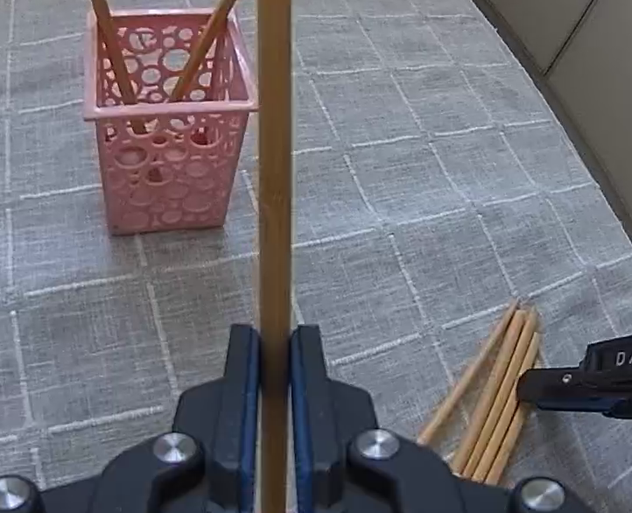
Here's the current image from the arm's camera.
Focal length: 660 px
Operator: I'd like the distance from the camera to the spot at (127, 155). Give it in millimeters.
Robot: 221 millimeters
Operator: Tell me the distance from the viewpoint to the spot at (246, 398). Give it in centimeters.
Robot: 8.4 centimeters
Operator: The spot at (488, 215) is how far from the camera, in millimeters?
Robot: 347 millimeters
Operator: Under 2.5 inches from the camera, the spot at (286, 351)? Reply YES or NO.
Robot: NO
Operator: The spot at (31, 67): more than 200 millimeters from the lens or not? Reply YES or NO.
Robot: YES
